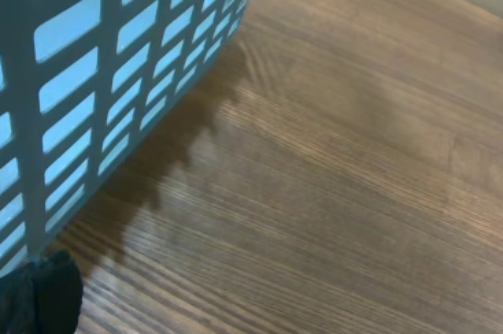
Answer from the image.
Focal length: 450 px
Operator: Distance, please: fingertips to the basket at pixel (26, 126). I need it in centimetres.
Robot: 9.7
